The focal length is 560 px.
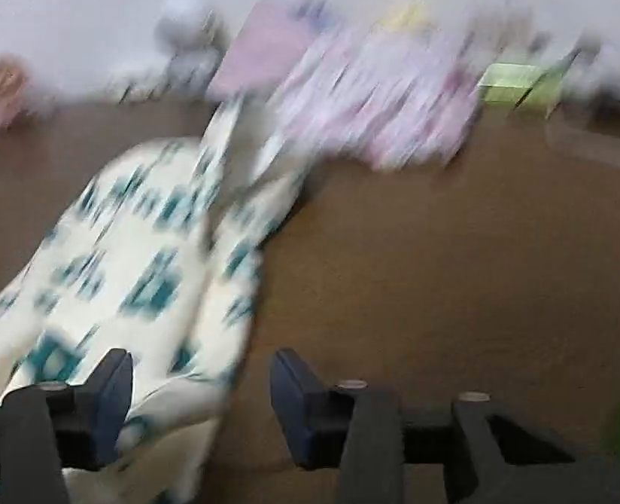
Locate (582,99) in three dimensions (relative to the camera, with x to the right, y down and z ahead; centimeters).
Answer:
(27.7, -14.4, 49.8)

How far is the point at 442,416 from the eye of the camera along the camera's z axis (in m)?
0.097

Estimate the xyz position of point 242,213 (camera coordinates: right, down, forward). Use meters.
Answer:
(-0.040, -0.023, 0.335)

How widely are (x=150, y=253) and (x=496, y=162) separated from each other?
27.4 centimetres

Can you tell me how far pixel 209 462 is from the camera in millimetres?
199

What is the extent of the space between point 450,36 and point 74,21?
1.757ft

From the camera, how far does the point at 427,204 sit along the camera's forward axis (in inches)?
14.44

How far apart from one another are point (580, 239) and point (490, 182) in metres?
0.094

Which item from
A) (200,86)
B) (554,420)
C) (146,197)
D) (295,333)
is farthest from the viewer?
(200,86)

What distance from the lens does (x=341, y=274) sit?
305 millimetres

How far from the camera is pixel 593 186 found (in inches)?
14.48

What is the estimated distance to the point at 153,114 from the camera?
0.636m

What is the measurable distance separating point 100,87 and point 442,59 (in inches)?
20.86

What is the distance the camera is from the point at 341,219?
0.362 metres

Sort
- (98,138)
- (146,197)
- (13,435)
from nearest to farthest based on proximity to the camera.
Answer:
1. (13,435)
2. (146,197)
3. (98,138)

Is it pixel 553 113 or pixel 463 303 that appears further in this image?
pixel 553 113

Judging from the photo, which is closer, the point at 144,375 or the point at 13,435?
the point at 13,435

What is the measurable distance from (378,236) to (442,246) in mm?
41

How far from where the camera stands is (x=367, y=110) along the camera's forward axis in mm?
462

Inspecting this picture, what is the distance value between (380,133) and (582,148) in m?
0.175

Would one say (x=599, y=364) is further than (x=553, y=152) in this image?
No

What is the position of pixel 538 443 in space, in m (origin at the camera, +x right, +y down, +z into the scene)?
(0.037, 0.029, 0.079)

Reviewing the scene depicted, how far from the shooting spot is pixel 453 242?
0.323 meters
